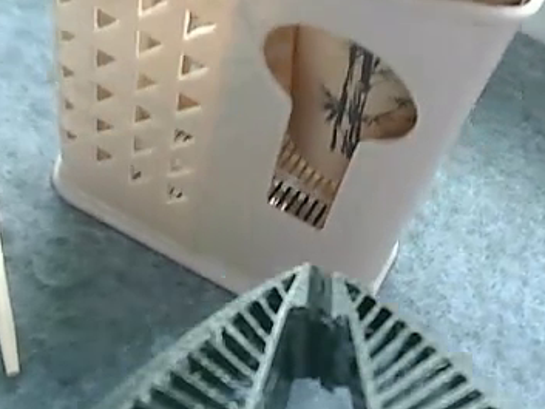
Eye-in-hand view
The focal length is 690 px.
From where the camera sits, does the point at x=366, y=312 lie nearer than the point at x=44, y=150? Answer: yes
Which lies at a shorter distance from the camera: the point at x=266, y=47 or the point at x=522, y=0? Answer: point at x=522, y=0
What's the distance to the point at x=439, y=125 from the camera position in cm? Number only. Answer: 19
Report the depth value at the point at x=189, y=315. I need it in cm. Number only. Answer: 27
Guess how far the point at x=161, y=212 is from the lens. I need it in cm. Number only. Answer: 28
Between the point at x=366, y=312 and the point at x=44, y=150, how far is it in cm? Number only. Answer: 22
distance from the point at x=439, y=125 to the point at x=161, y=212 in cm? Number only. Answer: 13
